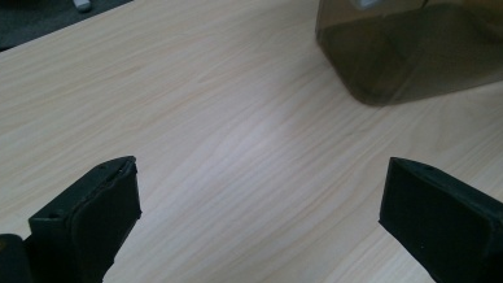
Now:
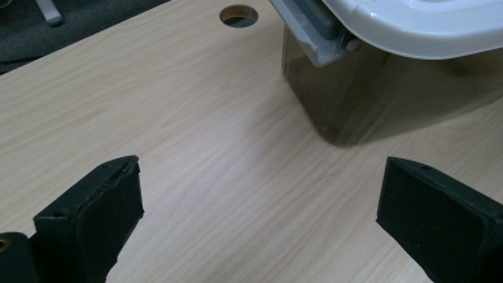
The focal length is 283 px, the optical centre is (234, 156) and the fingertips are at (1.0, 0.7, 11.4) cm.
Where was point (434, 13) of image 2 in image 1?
out of view
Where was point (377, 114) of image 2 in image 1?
[406, 76]
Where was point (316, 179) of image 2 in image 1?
[347, 134]
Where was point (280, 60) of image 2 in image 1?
[314, 27]
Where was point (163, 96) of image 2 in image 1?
[200, 56]
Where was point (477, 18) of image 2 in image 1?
out of view
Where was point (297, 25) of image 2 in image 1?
out of view
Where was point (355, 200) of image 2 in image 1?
[386, 154]
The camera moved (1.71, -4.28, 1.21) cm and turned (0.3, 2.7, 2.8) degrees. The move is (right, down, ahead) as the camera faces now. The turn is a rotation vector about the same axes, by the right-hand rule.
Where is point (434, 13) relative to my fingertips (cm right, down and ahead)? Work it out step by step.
In image 1: out of view, so can't triangulate
Depth: about 15.3 cm
Right of the camera = (x - centre x) * depth / focal length = (434 - 234) * 15.3 / 283 = 10.8 cm
Down from the camera = (y - centre y) * depth / focal length = (13 - 156) * 15.3 / 283 = -7.7 cm
Offset = (right, down, depth) - fingertips = (10.8, -7.7, 15.3) - (1.0, 0.7, 11.4) = (9.8, -8.4, 3.9) cm
Between the fingers? no
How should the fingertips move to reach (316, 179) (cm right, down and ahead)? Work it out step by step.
In image 1: (347, 134)
Lens distortion: small
Without the rotation = (347, 134) rotated by (-0.3, -2.7, -2.8) degrees = (331, 131)
Disparity in y = 131 - 179 = -48 px
Pixels from centre = 131 - 156 = -25 px
Depth = (focal length * move down - pixels from centre * move ahead) / disparity = (283 * (-4.28) - (-25) * 1.21) / (-48) = (-1211.24 - (-30.25)) / (-48) = -1180.99 / (-48) = 24.6 cm
Right of the camera = (x - centre x) * depth / focal length = (316 - 234) * 24.6 / 283 = 7.1 cm
Down from the camera = (y - centre y) * depth / focal length = (179 - 156) * 24.6 / 283 = 2.0 cm
Offset = (right, down, depth) - fingertips = (7.1, 2.0, 24.6) - (1.0, 0.7, 11.4) = (6.1, 1.3, 13.2) cm
Between the fingers? no
